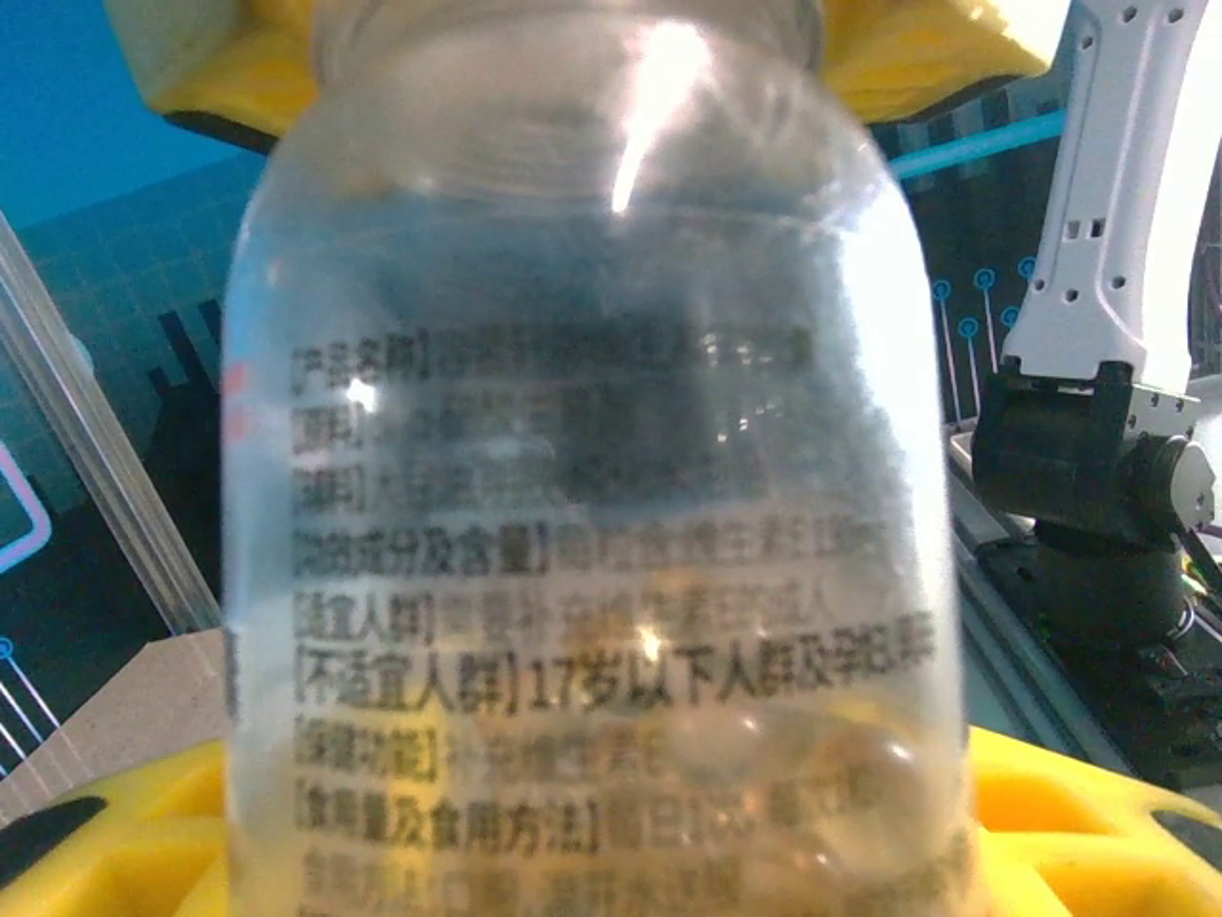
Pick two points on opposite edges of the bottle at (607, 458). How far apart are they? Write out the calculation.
True span ~ 5.4 cm
Opposite edges: (222, 458), (942, 458)
Apparent span = 942 - 222 = 720 px
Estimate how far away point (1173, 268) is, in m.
0.316
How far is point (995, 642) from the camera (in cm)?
42.1
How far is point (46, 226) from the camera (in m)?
0.668
